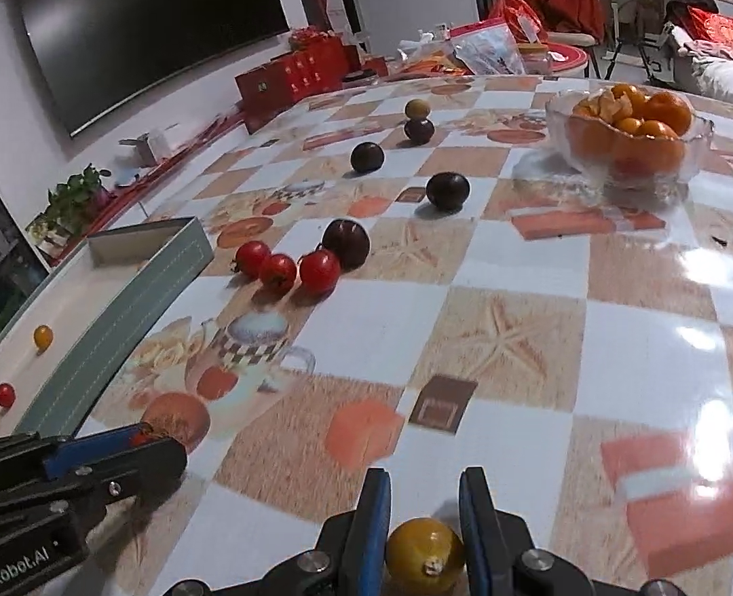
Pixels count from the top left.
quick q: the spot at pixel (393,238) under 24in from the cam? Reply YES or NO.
YES.
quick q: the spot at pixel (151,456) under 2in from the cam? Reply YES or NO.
NO.
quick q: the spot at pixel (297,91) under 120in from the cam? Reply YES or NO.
YES.
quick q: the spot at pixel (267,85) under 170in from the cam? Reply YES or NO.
YES.
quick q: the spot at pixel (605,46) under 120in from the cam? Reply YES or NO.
YES.
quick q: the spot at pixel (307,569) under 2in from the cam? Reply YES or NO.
NO.
